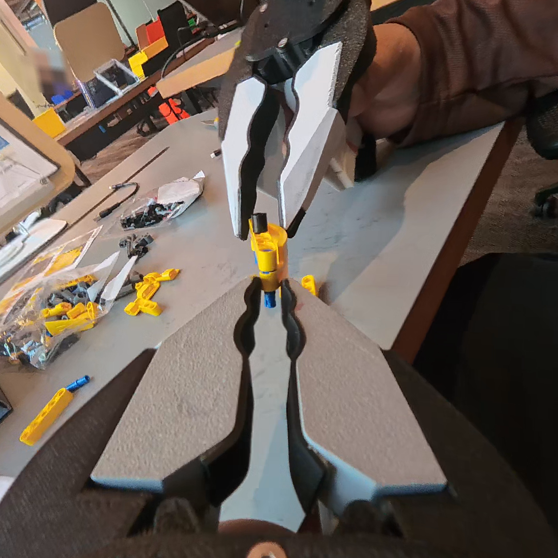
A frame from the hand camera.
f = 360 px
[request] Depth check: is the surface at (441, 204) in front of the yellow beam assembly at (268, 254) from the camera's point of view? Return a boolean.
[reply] False
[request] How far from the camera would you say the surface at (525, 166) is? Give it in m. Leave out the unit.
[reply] 1.304
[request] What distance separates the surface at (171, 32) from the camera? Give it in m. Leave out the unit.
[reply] 4.048
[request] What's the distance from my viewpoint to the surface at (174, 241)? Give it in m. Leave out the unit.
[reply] 0.372
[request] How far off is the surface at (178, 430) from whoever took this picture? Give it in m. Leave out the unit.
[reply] 0.070
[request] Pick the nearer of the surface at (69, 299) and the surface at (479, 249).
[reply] surface at (69, 299)
